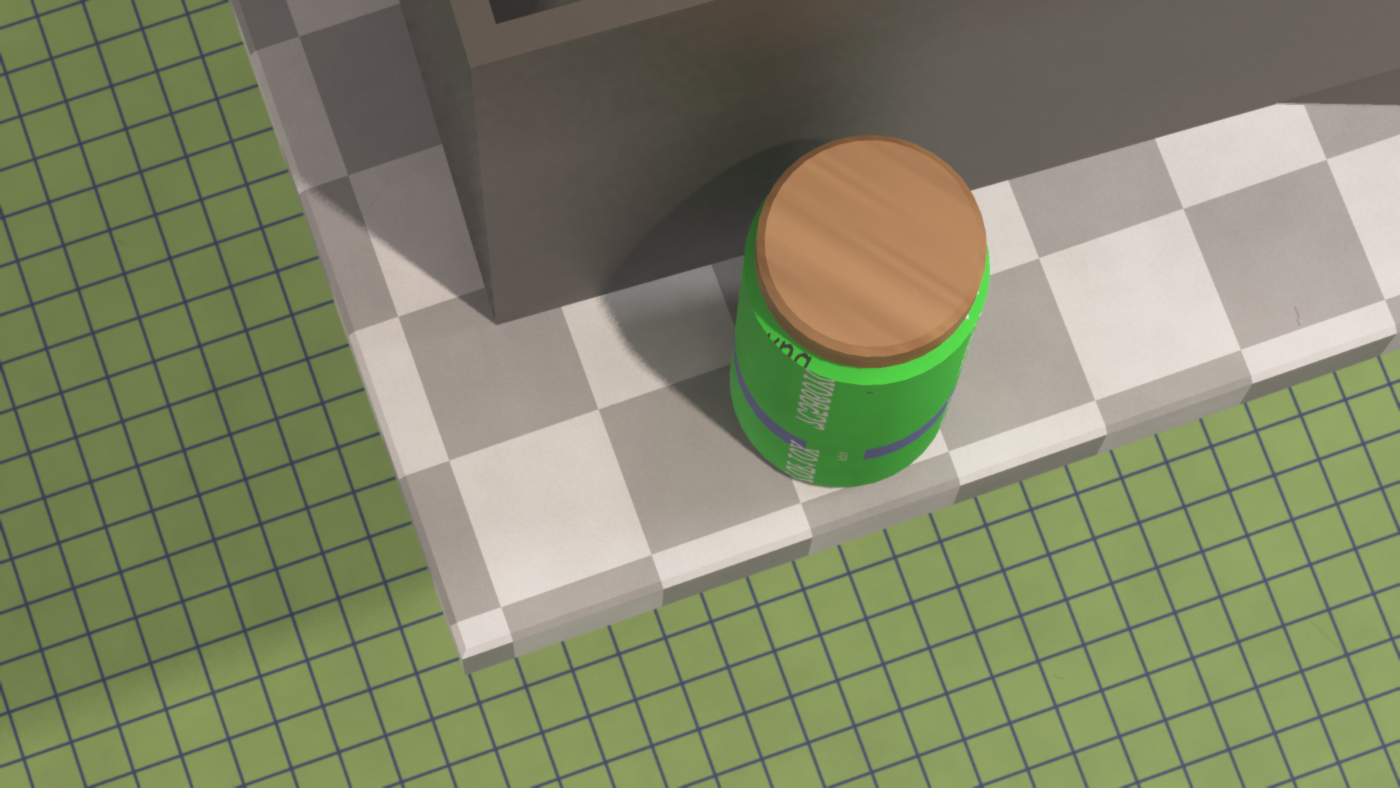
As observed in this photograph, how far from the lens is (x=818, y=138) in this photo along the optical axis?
1.02 metres

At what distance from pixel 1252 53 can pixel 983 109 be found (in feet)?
0.27

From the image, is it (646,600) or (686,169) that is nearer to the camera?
(686,169)

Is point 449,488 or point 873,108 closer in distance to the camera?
point 873,108

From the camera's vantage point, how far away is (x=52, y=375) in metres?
2.06

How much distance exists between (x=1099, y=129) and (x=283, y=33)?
0.23 metres

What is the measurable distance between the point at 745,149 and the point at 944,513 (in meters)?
1.06

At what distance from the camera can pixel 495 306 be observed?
42.67 inches

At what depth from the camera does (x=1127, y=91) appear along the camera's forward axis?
106.6 centimetres

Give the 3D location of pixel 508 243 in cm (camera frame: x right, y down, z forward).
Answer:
(-5.0, -3.9, 103.0)

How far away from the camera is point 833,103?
3.271 feet

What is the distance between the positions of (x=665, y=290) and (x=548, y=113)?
0.575ft

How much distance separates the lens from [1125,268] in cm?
111.1

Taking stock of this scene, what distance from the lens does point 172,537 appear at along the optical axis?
6.706 ft

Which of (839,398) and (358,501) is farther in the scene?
(358,501)

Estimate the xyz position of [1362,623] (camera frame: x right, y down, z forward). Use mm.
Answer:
(345, 119, 2048)

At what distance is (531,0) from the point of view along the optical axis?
112.3cm

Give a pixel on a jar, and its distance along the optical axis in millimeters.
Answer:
(856, 309), 961 millimeters
